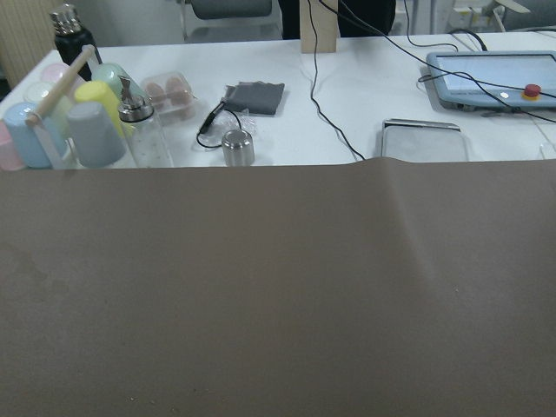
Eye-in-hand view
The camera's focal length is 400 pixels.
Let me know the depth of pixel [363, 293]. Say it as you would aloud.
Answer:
Forty-two centimetres
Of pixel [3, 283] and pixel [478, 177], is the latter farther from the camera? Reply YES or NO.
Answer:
YES
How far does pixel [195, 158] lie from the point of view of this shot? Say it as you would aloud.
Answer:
Seventy-seven centimetres
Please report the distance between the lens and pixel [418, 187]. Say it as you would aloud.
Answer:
Fifty-three centimetres
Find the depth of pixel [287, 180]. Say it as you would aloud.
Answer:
Fifty-six centimetres
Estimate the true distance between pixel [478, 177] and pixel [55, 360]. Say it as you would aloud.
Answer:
Fifty-four centimetres
